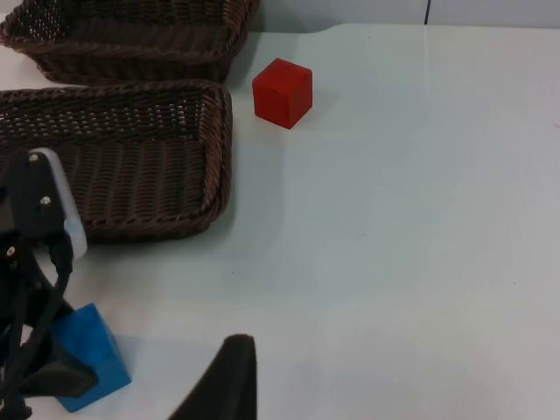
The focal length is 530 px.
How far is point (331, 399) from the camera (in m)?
0.393
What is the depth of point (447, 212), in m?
0.504
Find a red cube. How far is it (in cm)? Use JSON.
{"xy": [282, 92], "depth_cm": 55.9}
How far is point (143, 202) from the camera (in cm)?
51.4
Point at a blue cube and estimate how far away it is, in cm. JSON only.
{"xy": [83, 354], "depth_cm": 37.6}
